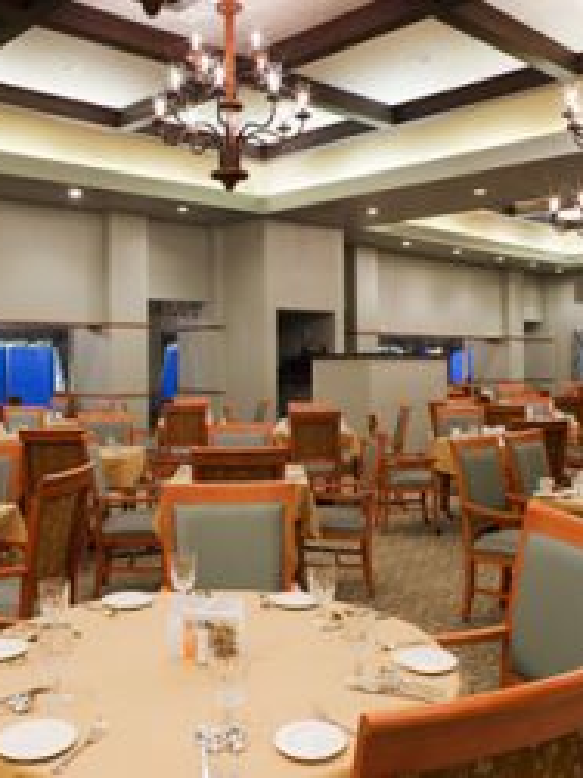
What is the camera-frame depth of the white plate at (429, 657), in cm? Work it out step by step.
Opposite edges: (392, 659), (458, 659)
True size across the line of sight ≈ 14.9 cm
Size in the image = 458 − 392 = 66 px
Focal length ≈ 870 px
Distance = focal length × true size / size in the image = 870 × 14.9 / 66 = 196.4 cm
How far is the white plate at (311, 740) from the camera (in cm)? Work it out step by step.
Opposite edges: (271, 741), (351, 741)
True size across the line of sight ≈ 13.9 cm
Size in the image = 351 − 271 = 80 px
Distance = focal length × true size / size in the image = 870 × 13.9 / 80 = 151.2 cm
